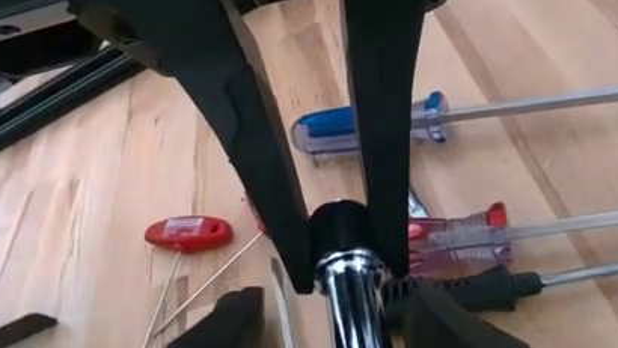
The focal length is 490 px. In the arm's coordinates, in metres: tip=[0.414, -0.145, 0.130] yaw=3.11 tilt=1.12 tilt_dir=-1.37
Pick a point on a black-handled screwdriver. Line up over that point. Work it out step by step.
Black-handled screwdriver: at (489, 291)
Where the gripper would land: (338, 311)
Offset right in the image ≈ 0.032 m
Offset up in the image ≈ 0.064 m
Image right, in the arm's axes = (cos(yaw), sin(yaw)) = (cos(3.11), sin(3.11)) = (-1.000, 0.032)
Image up, in the arm's axes = (-sin(yaw), cos(yaw)) = (-0.032, -1.000)
Move = offset right * image right + offset up * image up = 0.032 * (-1.000, 0.032) + 0.064 * (-0.032, -1.000) = (-0.034, -0.063) m
Goal = tip + move = (0.414, -0.145) + (-0.034, -0.063) = (0.380, -0.208) m
Distance to move = sqrt((-0.034)^2 + (-0.063)^2) = 0.072 m
Lined up before moving (within 0.02 m)? 0.072 >= 0.02, so no
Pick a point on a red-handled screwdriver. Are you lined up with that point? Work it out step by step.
Red-handled screwdriver: at (190, 235)
Where the gripper would land: (338, 311)
Offset right in the image ≈ -0.144 m
Offset up in the image ≈ 0.160 m
Image right, in the arm's axes = (cos(yaw), sin(yaw)) = (cos(3.11), sin(3.11)) = (-1.000, 0.032)
Image up, in the arm's axes = (-sin(yaw), cos(yaw)) = (-0.032, -1.000)
Move = offset right * image right + offset up * image up = -0.144 * (-1.000, 0.032) + 0.160 * (-0.032, -1.000) = (0.139, -0.165) m
Goal = tip + move = (0.414, -0.145) + (0.139, -0.165) = (0.553, -0.310) m
Distance to move = sqrt(0.139^2 + (-0.165)^2) = 0.216 m
Lined up (within 0.02 m)? 0.216 >= 0.02, so no
